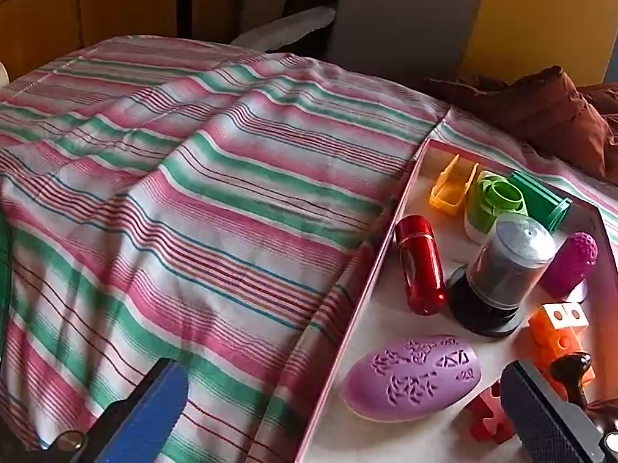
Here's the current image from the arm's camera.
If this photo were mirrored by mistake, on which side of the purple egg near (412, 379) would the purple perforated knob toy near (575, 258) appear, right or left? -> Left.
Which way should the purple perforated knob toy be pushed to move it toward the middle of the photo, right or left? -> Left.
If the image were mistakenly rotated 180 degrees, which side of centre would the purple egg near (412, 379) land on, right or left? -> Left.
